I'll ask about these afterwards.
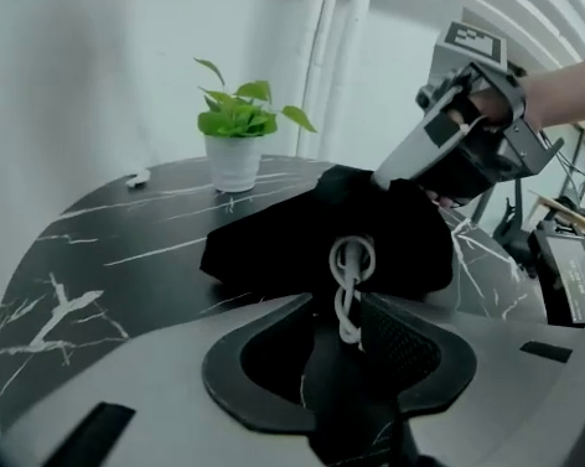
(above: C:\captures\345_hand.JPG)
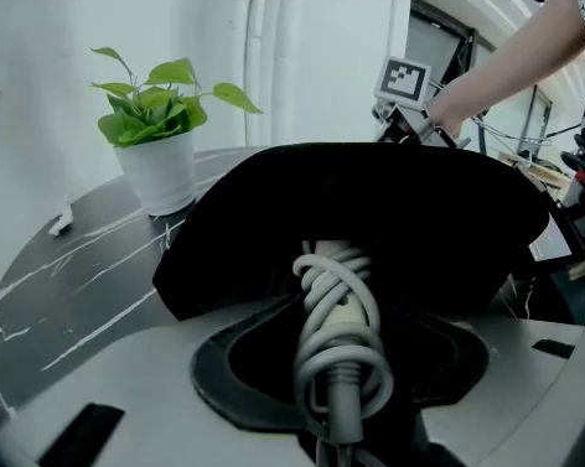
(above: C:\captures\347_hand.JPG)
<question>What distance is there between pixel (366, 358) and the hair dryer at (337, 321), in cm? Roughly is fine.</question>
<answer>2 centimetres</answer>
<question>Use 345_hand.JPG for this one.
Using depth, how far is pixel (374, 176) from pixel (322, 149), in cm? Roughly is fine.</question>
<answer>73 centimetres</answer>
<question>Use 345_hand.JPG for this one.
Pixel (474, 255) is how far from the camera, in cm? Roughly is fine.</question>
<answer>20 centimetres</answer>
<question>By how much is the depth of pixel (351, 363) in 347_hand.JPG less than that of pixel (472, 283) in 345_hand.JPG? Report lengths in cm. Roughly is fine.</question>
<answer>9 centimetres</answer>
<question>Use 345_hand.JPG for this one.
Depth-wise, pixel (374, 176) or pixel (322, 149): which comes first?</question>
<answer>Pixel (374, 176)</answer>
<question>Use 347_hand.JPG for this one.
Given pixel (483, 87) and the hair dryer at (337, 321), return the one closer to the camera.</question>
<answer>The hair dryer at (337, 321)</answer>
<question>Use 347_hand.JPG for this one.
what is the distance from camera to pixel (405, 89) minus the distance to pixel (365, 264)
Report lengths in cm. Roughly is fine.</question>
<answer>6 centimetres</answer>
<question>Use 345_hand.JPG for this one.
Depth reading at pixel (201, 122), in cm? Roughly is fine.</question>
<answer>26 centimetres</answer>
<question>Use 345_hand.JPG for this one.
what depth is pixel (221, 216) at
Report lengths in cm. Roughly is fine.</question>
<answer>27 centimetres</answer>
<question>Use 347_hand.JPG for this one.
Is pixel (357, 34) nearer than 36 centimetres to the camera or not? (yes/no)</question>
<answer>No</answer>
